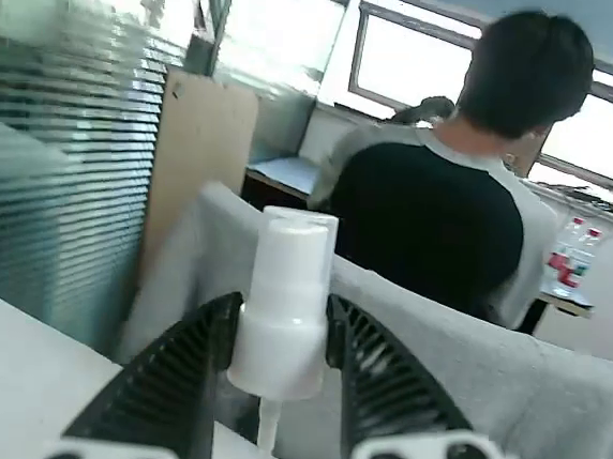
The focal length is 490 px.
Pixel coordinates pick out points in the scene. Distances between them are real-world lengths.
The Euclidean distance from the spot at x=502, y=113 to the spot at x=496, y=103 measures 1.8 cm.
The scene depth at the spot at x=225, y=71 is 148.6 cm.
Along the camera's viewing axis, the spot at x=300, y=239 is 12.3 cm out.
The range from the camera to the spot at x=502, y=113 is 72.8 cm.
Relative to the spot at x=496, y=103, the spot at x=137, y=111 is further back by 41.9 cm.
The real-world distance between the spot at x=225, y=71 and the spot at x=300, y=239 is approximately 146.9 cm.
